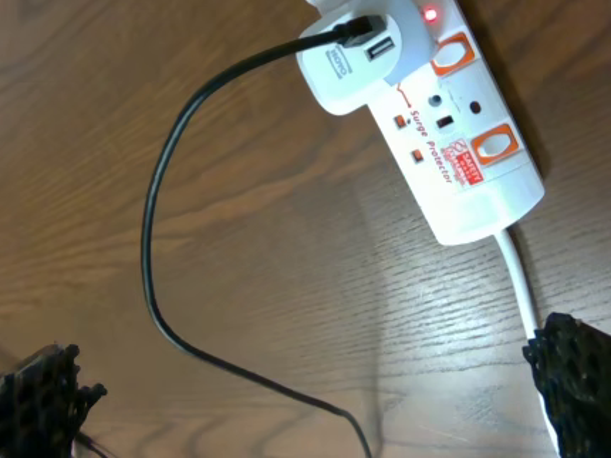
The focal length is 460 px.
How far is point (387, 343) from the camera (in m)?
0.350
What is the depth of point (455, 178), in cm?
26.3
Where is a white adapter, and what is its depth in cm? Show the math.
Location: (351, 73)
Opposite edges: (308, 80), (421, 16)
Size in the image = sqrt((421 - 308)**2 + (80 - 16)**2) = 130 px
Actual size ~ 6.4 cm
Depth = focal length * actual size / size in the image = 460 * 6.4 / 130 = 22.6 cm
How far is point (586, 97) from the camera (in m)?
0.244
